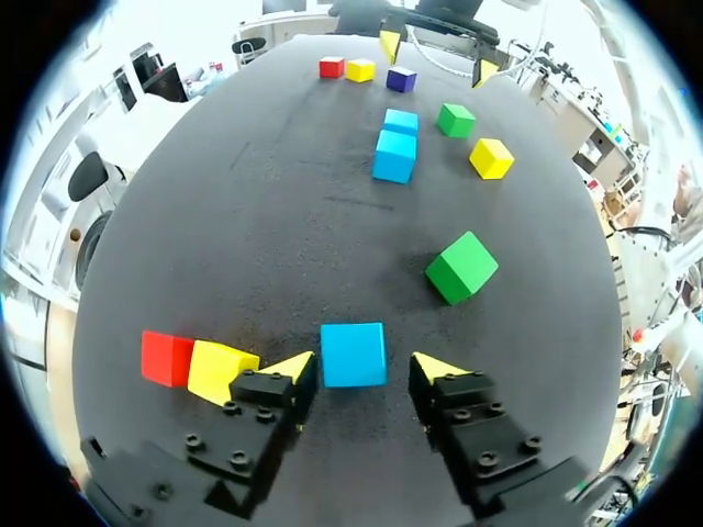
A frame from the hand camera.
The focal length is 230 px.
open gripper how much for the blue cube located at (353, 346), in m? Just the number.
0.028

Who's closer to the camera, the blue cube located at (353, 346) or the yellow cube located at (491, 159)?
blue cube

